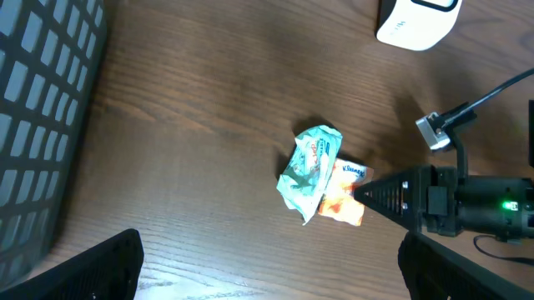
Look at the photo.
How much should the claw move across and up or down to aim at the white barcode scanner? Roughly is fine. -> Right 19 centimetres, up 7 centimetres
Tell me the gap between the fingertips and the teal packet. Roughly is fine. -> 23 centimetres
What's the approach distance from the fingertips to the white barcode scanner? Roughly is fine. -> 32 centimetres
